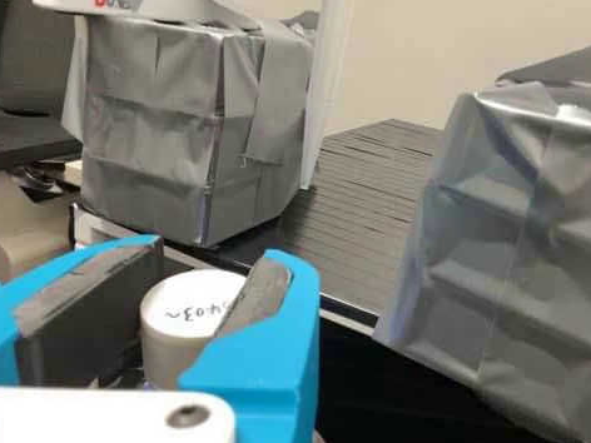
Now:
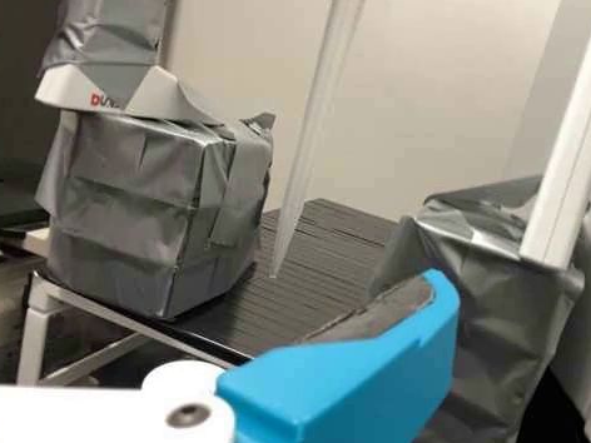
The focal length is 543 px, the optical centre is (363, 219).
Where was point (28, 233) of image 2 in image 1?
[67, 164]
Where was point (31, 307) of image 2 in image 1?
[78, 241]
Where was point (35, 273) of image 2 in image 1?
[75, 205]
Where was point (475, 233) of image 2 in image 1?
[561, 108]
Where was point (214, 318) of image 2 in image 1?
[266, 246]
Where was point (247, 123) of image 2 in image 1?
[288, 24]
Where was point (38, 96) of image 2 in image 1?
[35, 0]
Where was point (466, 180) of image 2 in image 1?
hidden
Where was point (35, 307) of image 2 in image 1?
[81, 241]
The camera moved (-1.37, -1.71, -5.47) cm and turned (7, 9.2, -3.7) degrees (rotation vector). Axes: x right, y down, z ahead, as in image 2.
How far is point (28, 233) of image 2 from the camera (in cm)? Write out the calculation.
In image 1: (67, 164)
Lens distortion: small
With the camera's turn undone = (67, 164) rotated by (-7, -9.2, 3.7) degrees = (-53, 204)
Shift in x = -53 - 28 = -81 px
Pixels from centre = -53 - 363 = -416 px
Depth = (focal length * move right - pixels from centre * move ahead) / shift = (543 * (-1.37) - (-416) * (-5.47)) / (-81) = (-743.91 - 2275.52) / (-81) = -3019.43 / (-81) = 37.3 cm
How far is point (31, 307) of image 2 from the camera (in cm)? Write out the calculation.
In image 1: (78, 241)
Lens distortion: too large to triangulate
Depth by eye: about 35.5 cm
